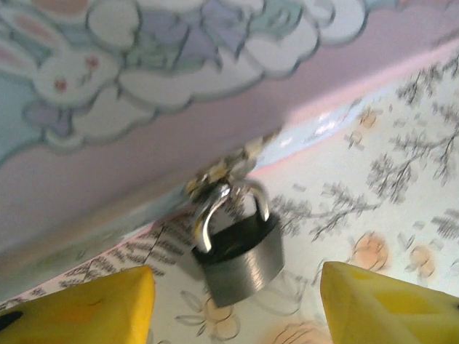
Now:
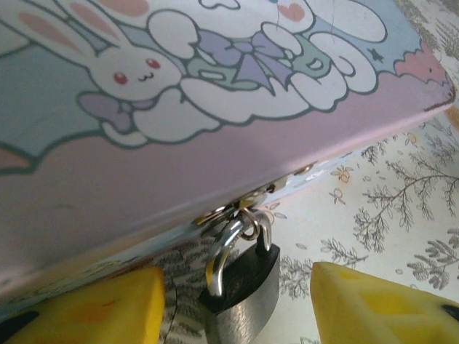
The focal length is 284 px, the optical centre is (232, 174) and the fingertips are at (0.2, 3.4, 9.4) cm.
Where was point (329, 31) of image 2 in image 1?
out of view
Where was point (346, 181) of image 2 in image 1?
[370, 125]
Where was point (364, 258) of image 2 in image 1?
[374, 206]
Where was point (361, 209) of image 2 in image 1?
[384, 155]
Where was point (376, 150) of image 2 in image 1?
[422, 89]
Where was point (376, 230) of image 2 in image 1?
[398, 179]
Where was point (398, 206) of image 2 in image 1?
[436, 157]
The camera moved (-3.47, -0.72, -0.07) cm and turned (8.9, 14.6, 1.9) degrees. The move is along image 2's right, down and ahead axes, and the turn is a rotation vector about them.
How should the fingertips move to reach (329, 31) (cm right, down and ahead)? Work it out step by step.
Same point in image 1: out of view, so can't triangulate
Estimated depth: about 7.9 cm
Right of the camera = (x - centre x) * depth / focal length = (329 - 232) * 7.9 / 284 = 2.7 cm
Down from the camera = (y - centre y) * depth / focal length = (31 - 174) * 7.9 / 284 = -4.0 cm
From the fingertips = (right, down, depth) - fingertips = (2.7, -4.0, 7.9) - (0.2, 3.4, 9.4) = (2.5, -7.4, -1.5) cm
Would closing now pinch that exact spot? no
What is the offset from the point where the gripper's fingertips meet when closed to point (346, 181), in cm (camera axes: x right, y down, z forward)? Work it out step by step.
Same point in image 1: (370, 125)
Lens distortion: small
With the camera's turn undone = (370, 125) rotated by (-8.9, -14.6, -1.9) degrees = (287, 169)
Disparity in x = 287 - 346 = -59 px
Pixels from centre = 287 - 232 = 55 px
Depth = (focal length * move right - pixels from centre * move ahead) / disparity = (284 * (-3.47) - 55 * (-0.07)) / (-59) = (-985.48 - (-3.85)) / (-59) = -981.63 / (-59) = 16.6 cm
Right of the camera = (x - centre x) * depth / focal length = (346 - 232) * 16.6 / 284 = 6.7 cm
Down from the camera = (y - centre y) * depth / focal length = (181 - 174) * 16.6 / 284 = 0.4 cm
From the fingertips = (right, down, depth) - fingertips = (6.7, 0.4, 16.6) - (0.2, 3.4, 9.4) = (6.5, -3.0, 7.2) cm
Would closing now pinch that exact spot? no
